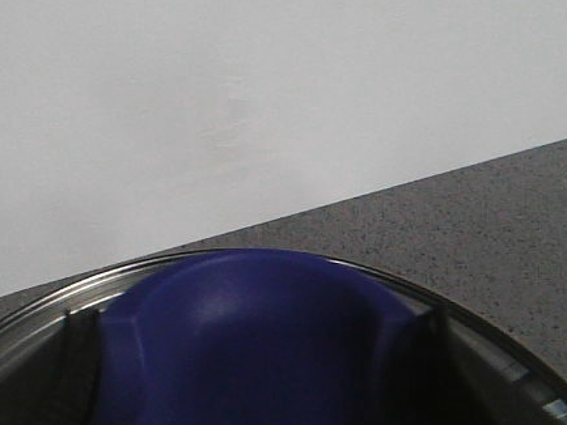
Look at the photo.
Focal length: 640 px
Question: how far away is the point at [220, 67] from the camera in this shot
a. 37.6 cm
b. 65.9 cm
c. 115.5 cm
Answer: a.

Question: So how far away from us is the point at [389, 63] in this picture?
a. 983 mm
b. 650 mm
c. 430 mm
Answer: c.

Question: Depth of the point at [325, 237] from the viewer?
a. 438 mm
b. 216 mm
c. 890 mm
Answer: a.

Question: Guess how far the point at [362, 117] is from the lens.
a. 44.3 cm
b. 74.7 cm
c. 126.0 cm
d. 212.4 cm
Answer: a.

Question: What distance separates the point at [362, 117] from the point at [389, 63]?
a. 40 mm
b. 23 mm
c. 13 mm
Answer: a.

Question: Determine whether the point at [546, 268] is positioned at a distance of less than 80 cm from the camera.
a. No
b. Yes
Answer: b.

